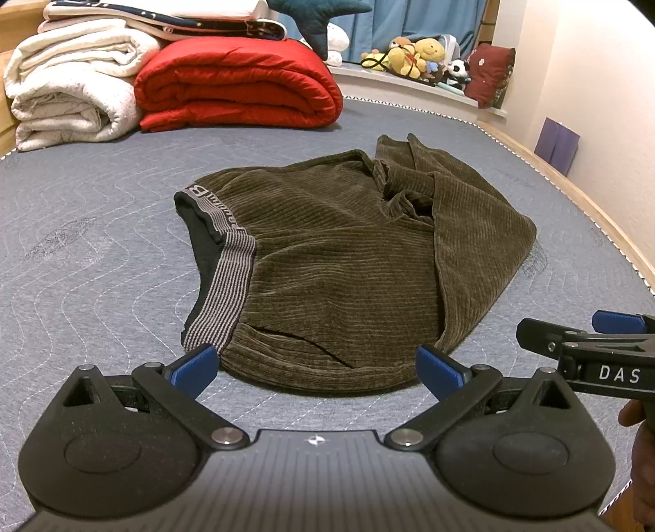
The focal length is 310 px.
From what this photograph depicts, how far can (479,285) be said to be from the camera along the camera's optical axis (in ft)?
1.20

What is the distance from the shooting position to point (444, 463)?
0.164 ft

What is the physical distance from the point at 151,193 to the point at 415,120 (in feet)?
3.53

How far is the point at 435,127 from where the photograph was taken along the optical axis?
109.3 cm

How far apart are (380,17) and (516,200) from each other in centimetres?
164.4

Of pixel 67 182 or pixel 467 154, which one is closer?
pixel 67 182

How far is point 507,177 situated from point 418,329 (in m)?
0.78

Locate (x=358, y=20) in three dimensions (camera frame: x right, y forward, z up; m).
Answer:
(0.259, 1.445, 1.604)

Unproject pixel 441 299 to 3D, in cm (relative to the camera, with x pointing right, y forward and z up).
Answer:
(14.6, 34.4, -3.1)

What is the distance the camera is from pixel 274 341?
279mm

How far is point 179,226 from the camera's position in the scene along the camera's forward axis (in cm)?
41.1

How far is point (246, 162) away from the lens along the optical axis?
59.7 centimetres

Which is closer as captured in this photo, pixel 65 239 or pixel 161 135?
pixel 65 239

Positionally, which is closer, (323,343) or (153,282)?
(323,343)

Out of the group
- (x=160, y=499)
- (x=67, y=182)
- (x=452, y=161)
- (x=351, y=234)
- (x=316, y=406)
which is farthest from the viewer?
(x=452, y=161)

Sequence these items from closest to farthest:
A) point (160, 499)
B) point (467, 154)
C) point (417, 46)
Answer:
point (160, 499) < point (467, 154) < point (417, 46)

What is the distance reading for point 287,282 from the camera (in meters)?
0.34

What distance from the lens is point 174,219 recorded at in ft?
1.39

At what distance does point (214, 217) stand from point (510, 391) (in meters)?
0.39

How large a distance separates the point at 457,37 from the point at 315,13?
1.53 meters

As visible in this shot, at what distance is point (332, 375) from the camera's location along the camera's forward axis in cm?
25.6

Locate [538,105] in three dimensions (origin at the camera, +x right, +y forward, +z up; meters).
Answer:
(1.259, 1.210, 0.956)

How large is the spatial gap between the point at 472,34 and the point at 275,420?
2463mm
